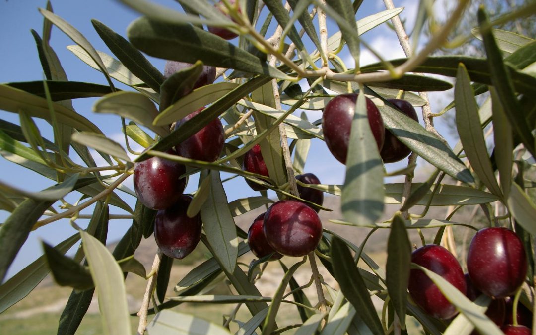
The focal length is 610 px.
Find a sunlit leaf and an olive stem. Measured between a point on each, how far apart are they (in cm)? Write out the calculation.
Sunlit leaf: pixel (196, 46), depth ≈ 17.3 cm
Olive stem: pixel (83, 204), depth ≈ 21.1 cm
Difference in the image plane ≈ 6.5 cm
Depth difference = 21.1 - 17.3 = 3.8 cm
Distance = √(difference in the image plane² + depth difference²) = √(6.5² + 3.8²) = 7.5 cm
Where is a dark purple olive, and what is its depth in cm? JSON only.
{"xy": [428, 287], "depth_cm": 19.0}
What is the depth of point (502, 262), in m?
0.186
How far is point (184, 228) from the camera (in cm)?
22.0
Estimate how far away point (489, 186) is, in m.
0.197
